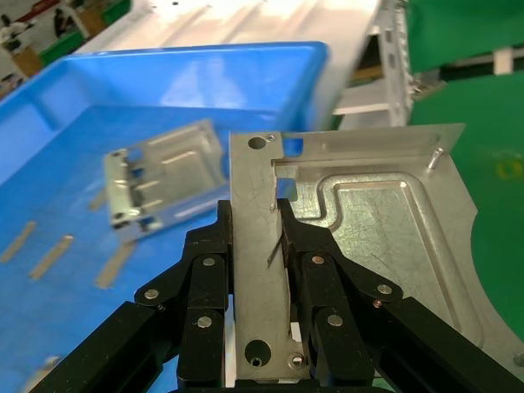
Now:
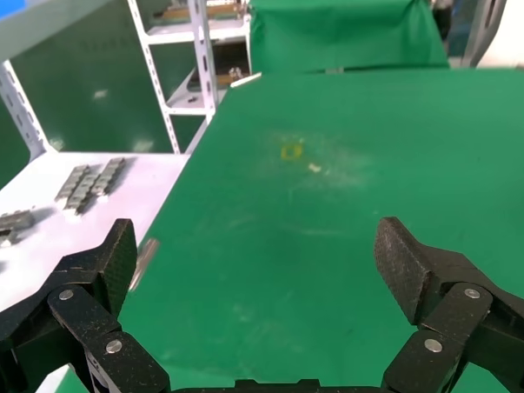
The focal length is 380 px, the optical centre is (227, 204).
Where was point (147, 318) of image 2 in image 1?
hidden
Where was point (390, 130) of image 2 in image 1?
out of view
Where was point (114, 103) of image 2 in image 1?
hidden
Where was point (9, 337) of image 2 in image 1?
on the gripper
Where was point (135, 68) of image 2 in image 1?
hidden
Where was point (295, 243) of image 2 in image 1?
out of view
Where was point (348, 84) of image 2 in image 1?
out of view
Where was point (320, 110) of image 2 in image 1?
out of view
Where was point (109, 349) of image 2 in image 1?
on the gripper
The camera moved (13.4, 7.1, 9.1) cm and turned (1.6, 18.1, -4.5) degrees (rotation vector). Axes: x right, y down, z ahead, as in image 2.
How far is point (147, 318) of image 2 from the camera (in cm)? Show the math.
Match in image 1: hidden, so can't triangulate
Depth ~ 38.4 cm
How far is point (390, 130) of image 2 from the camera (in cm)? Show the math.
Match in image 1: out of view, so can't triangulate
Depth ~ 58.8 cm
